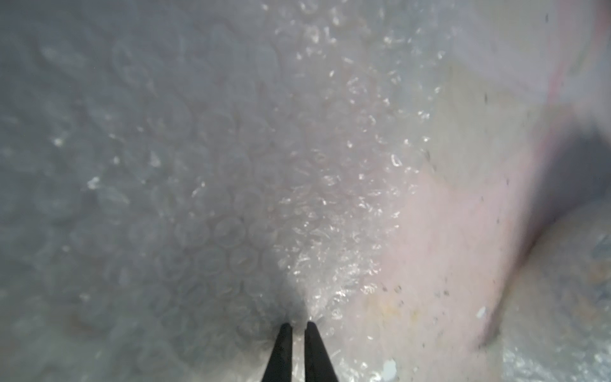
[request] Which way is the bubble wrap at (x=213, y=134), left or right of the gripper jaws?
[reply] left
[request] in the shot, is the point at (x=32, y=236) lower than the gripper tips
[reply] no
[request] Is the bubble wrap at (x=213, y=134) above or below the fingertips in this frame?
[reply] above
